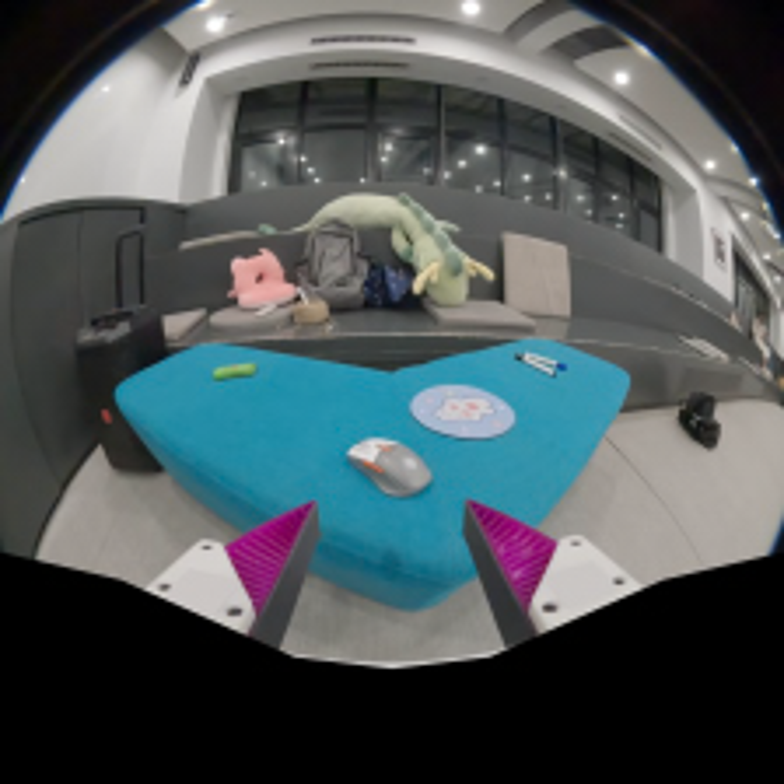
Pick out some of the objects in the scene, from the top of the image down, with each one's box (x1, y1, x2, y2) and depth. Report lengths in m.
1. green dragon plush toy: [287, 192, 494, 304]; 1.241 m
2. gray backpack: [298, 220, 368, 312]; 1.330 m
3. gray cushion: [504, 234, 570, 318]; 1.517 m
4. pink plush toy: [228, 248, 298, 308]; 1.371 m
5. gray cushion: [424, 298, 536, 332]; 1.301 m
6. tan pouch: [294, 298, 329, 326]; 1.171 m
7. gray cushion: [164, 308, 206, 343]; 1.153 m
8. gray cushion: [210, 308, 294, 332]; 1.136 m
9. round blue mouse pad: [410, 385, 514, 438]; 0.571 m
10. gray computer mouse: [346, 438, 434, 497]; 0.383 m

